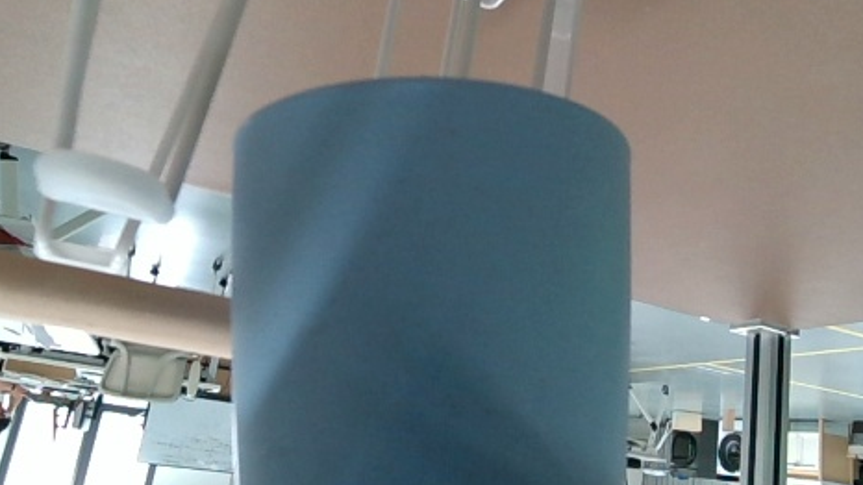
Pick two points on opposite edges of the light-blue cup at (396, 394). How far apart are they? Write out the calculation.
True size: about 6.2 cm
Edges: (234, 394), (626, 394)
Size in pixels = 626 - 234 = 392 px
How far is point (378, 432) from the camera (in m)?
0.10
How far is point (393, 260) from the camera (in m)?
0.10
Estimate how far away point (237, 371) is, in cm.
11.2
